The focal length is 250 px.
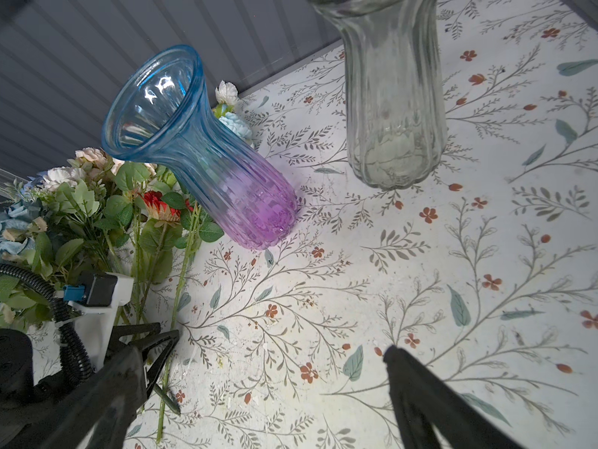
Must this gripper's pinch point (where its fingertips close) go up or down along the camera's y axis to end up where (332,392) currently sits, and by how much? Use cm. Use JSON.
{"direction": "down", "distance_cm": 11.2}

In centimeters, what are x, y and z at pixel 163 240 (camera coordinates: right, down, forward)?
(-23.2, 2.6, 40.3)

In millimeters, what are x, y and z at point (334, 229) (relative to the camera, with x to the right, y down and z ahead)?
(42, 6, 328)

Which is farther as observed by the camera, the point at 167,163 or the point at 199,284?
the point at 199,284

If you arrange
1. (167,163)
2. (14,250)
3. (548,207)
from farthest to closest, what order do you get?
(14,250), (548,207), (167,163)

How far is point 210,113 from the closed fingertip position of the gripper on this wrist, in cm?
17.6

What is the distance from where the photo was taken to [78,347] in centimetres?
21.9

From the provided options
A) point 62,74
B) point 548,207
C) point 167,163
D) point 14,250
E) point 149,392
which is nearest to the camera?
point 167,163

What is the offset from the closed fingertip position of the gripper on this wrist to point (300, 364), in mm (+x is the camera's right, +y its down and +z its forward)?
(14, 98, 192)

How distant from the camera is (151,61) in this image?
196 millimetres

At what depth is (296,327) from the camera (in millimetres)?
302

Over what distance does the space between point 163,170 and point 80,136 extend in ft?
0.980

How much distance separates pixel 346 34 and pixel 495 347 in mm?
265

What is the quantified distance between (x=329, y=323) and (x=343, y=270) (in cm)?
5.8

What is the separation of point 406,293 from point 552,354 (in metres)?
0.106

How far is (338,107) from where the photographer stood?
15.56 inches

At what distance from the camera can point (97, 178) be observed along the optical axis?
466 mm

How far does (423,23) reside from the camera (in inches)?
6.76

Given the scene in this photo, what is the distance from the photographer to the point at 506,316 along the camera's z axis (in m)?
0.248

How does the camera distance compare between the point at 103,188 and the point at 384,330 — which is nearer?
the point at 384,330

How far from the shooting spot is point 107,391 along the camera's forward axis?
6.5cm

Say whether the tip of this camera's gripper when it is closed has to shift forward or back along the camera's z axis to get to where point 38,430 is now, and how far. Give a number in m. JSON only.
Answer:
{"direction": "back", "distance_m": 0.041}

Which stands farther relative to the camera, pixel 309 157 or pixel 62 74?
pixel 62 74

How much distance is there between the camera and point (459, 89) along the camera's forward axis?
33.9 cm

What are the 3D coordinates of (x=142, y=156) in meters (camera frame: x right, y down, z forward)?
(-0.114, -0.046, 0.168)

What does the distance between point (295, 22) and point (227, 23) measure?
118mm

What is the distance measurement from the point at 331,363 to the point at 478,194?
22.6 centimetres
